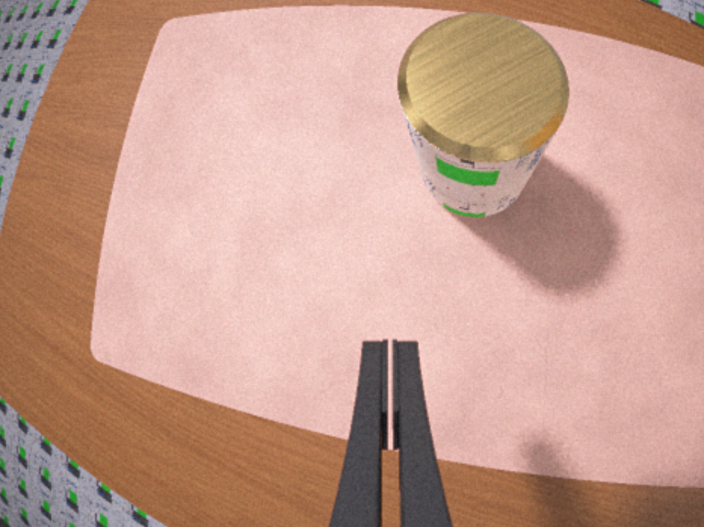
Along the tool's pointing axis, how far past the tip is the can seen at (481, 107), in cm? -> 6.8
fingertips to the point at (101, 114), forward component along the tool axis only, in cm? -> 26.2
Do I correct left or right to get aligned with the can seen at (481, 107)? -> right
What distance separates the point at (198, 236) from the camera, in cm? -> 29.4
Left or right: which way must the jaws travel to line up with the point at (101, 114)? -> left
